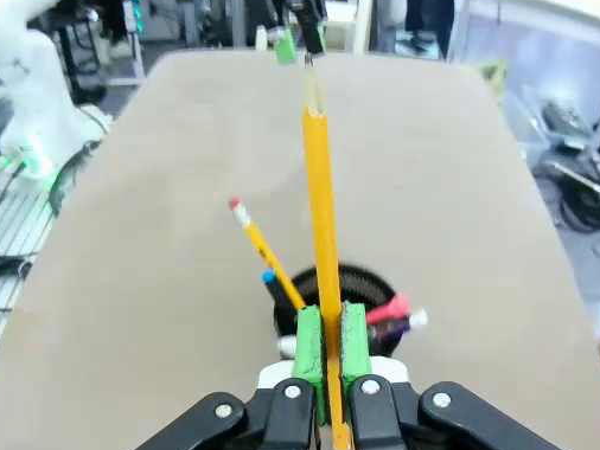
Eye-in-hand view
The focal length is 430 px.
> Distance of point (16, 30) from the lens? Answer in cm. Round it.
54 cm.
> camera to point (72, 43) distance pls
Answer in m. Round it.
2.63 m.
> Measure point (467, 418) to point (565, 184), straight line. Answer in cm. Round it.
201 cm.
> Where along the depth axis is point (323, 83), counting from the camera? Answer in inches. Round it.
26 in.
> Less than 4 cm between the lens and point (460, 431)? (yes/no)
No.
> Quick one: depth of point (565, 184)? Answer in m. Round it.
1.70 m.
